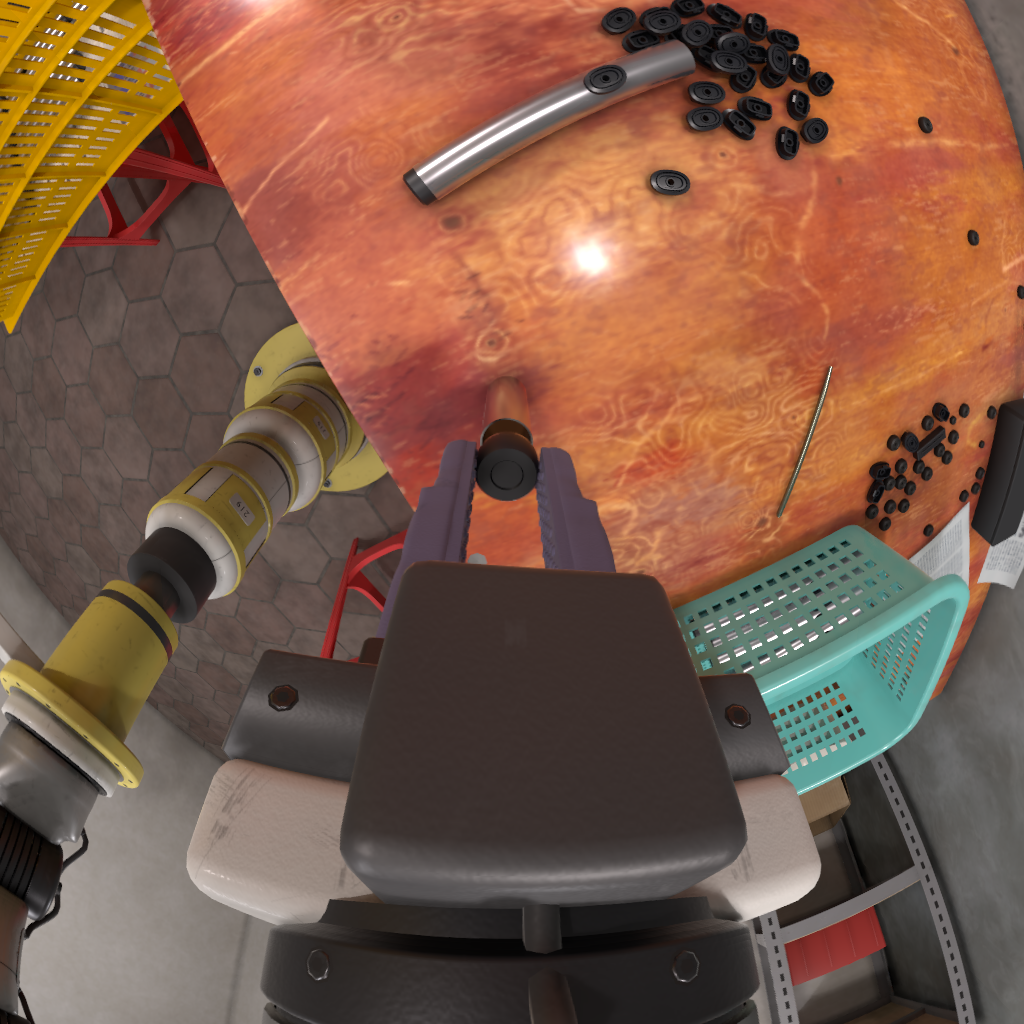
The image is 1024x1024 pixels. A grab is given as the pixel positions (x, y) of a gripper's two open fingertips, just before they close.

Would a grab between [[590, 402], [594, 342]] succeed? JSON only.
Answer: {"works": false, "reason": "misses"}

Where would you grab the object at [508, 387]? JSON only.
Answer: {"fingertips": [[504, 430], [512, 372]]}

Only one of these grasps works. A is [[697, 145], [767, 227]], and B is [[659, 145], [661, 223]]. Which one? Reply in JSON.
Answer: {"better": "B", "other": "misses"}

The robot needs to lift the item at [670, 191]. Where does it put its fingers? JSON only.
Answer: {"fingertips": [[663, 153], [670, 215]]}

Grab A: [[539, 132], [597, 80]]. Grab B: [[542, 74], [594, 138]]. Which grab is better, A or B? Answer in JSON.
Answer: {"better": "B", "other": "too_narrow"}

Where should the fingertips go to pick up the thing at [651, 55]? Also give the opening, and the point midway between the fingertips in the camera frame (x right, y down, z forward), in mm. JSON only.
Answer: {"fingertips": [[527, 83], [575, 146]], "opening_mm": 44, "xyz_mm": [20, -197, 161]}

